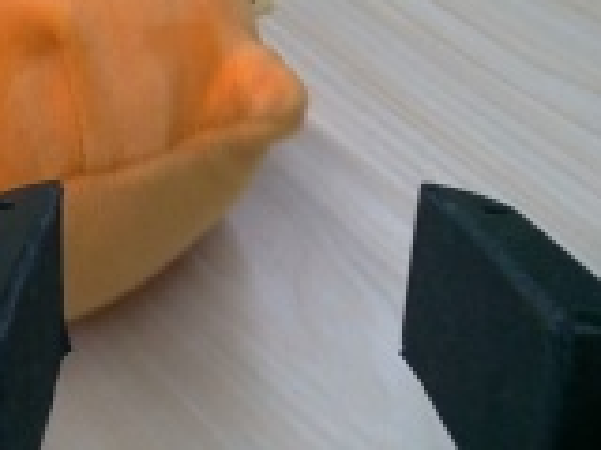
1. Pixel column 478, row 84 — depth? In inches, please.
11 inches
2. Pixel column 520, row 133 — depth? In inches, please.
10 inches
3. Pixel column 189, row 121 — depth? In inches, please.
6 inches
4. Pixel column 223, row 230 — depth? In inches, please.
9 inches
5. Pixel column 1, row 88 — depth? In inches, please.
5 inches
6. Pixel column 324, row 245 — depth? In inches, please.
9 inches
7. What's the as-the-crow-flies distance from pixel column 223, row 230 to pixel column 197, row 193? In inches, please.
2 inches
